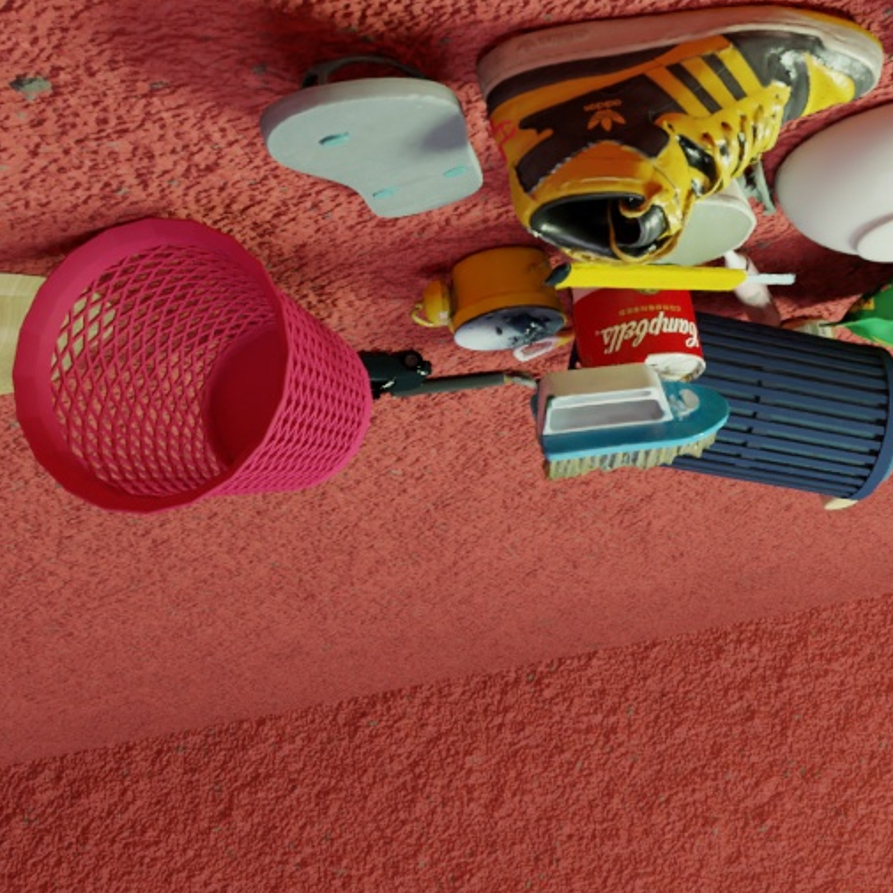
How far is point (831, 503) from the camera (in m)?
1.393
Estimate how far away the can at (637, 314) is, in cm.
114.0
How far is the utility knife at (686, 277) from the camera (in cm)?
108.1
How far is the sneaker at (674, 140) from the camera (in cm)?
91.1
